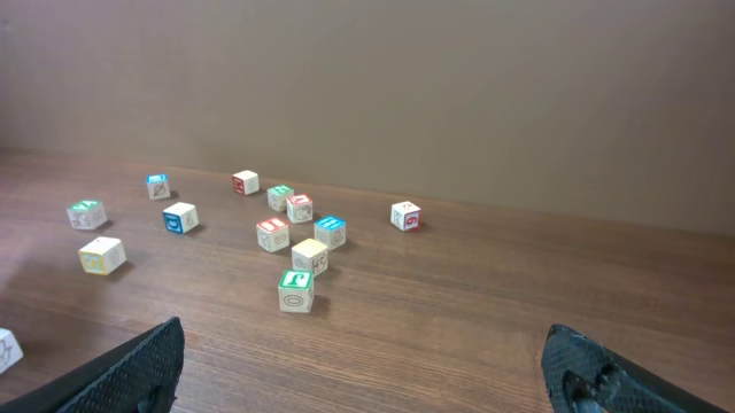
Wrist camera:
Prompt: Sweeping right in the camera image, does the gripper travel toward or away from the small wooden cube at <103, 257>?
Response: Away from

Prompt: If the red-faced cube at <404, 211> slides left in the image, does the sideways gap between it and the small wooden cube at <103, 257> get smaller?
Response: Yes

Prompt: To separate the red-faced cube at <404, 211> from the gripper, is it good advice to move the red-faced cube at <404, 211> toward the camera image's left?
Response: No

